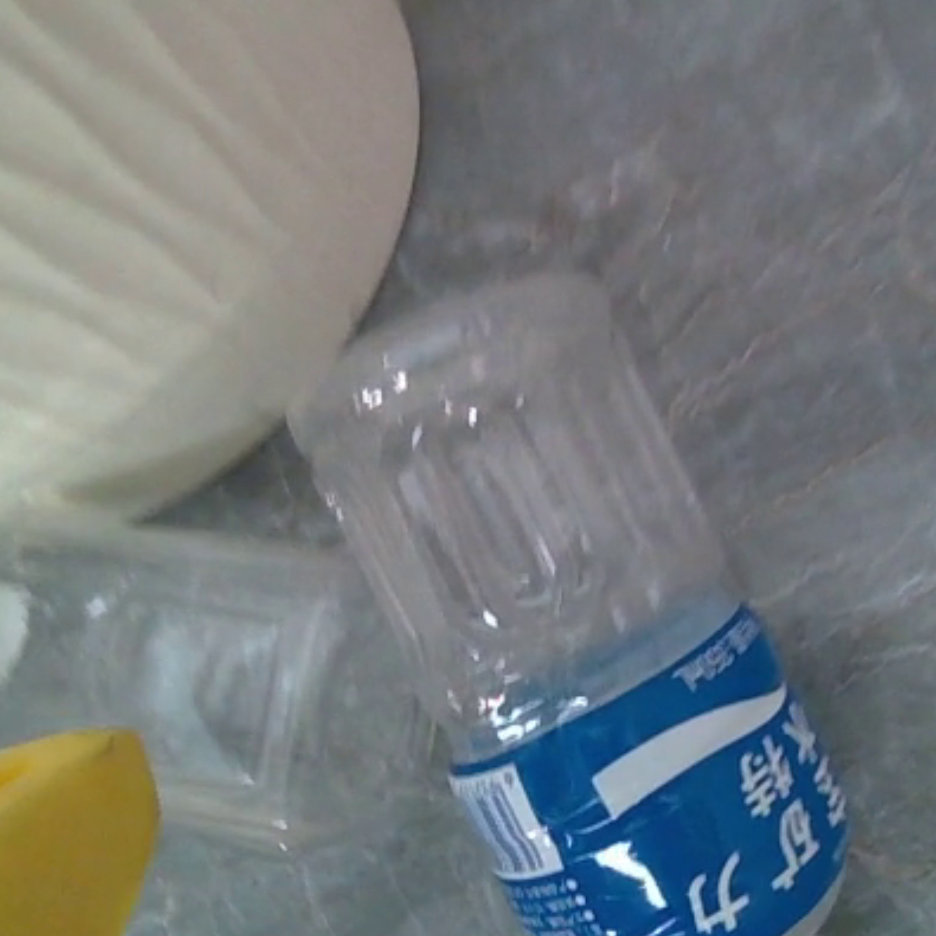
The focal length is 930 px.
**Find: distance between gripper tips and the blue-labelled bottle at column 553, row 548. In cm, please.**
5.8

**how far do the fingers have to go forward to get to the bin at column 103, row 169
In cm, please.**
8.9

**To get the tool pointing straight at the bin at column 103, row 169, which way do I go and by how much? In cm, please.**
8.6 to the left / 4.3 up

